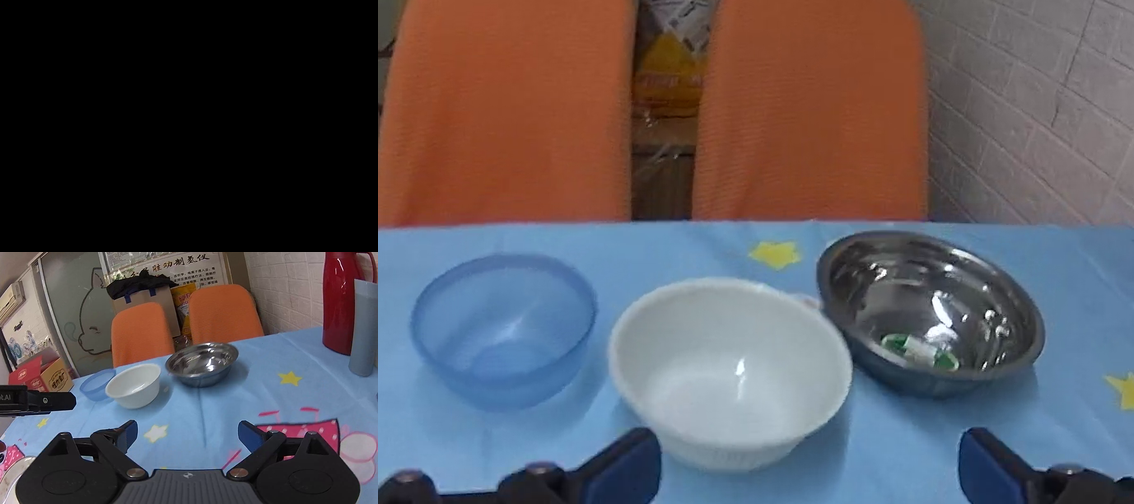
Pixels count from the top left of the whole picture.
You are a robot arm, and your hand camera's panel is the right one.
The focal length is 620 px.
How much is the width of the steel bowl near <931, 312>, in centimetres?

Around 13.4 centimetres across.

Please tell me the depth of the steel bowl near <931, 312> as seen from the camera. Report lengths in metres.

It's 0.397 metres away.

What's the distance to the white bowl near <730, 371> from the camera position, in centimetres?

I'd estimate 32.8 centimetres.

